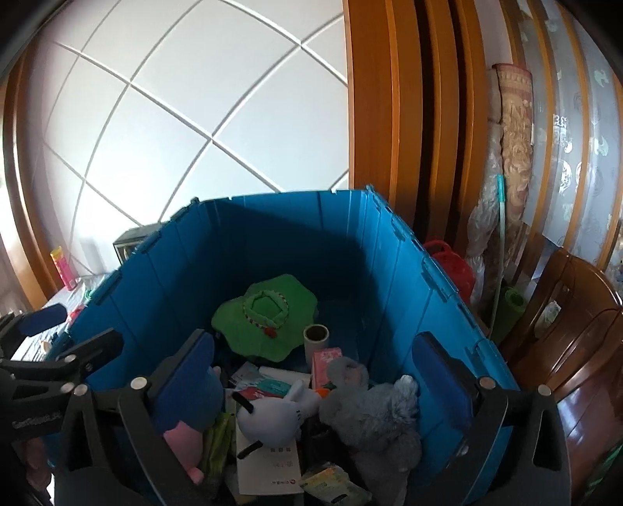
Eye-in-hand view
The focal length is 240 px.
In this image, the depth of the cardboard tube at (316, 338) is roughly 17 inches.
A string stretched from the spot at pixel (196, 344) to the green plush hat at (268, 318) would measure 15 inches.
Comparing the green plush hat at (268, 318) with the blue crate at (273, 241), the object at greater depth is the blue crate.
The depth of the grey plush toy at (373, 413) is 8 inches.
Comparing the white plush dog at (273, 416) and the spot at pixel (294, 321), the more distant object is the spot at pixel (294, 321).
